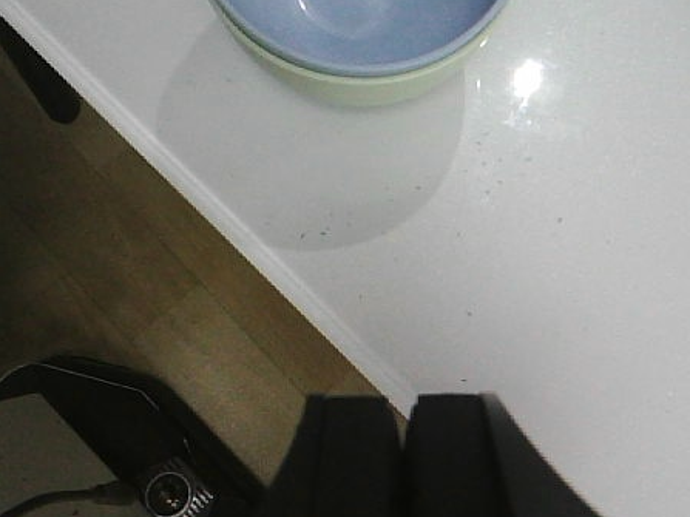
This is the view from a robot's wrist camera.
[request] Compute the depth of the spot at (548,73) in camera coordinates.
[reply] The depth is 36.4 centimeters.
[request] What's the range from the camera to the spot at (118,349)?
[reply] About 112.4 centimeters from the camera.
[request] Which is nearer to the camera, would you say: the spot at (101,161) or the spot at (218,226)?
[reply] The spot at (218,226) sits closer.
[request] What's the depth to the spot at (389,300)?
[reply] 33.0 centimeters from the camera.
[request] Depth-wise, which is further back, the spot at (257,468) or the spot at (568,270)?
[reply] The spot at (257,468).
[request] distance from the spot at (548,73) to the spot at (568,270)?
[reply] Just about 10.0 centimeters.
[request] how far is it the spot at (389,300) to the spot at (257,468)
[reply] 79.7 centimeters or so.
